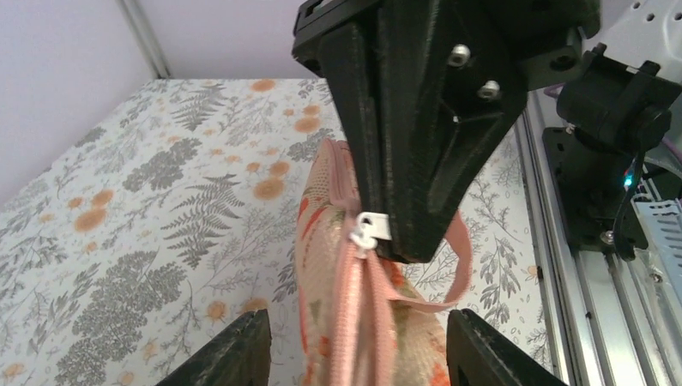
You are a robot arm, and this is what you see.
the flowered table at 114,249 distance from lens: 45 cm
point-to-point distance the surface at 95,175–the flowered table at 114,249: 17 cm
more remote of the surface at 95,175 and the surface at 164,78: the surface at 164,78
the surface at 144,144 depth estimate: 61 cm
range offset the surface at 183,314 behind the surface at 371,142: 26 cm
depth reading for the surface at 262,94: 68 cm
